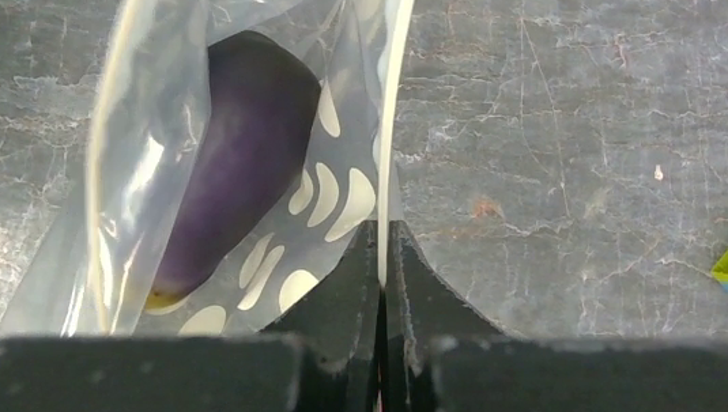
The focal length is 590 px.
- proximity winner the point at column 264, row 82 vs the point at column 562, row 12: the point at column 264, row 82
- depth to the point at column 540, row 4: 35.7 centimeters
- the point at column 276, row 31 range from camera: 32.7 centimeters
